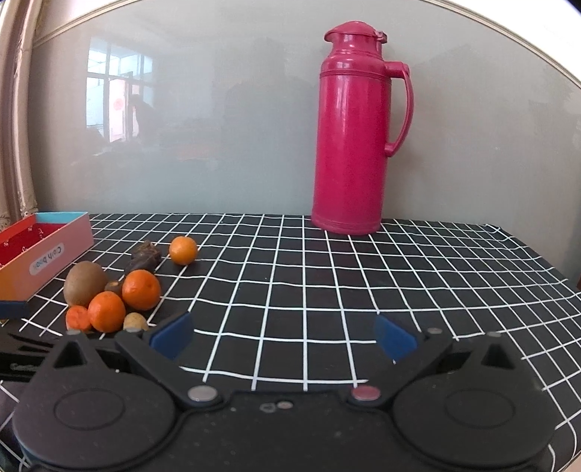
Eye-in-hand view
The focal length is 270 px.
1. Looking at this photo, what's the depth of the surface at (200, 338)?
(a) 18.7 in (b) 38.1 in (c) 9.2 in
(c) 9.2 in
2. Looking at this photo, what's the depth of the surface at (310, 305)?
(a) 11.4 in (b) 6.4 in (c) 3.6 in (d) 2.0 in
(a) 11.4 in
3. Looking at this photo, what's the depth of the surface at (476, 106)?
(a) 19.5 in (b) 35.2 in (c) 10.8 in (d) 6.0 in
(a) 19.5 in
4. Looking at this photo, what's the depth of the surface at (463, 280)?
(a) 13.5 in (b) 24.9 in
(a) 13.5 in
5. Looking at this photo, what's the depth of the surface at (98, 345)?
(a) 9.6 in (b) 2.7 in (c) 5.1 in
(b) 2.7 in
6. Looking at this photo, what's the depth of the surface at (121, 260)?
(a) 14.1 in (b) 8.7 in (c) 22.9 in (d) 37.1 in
(a) 14.1 in
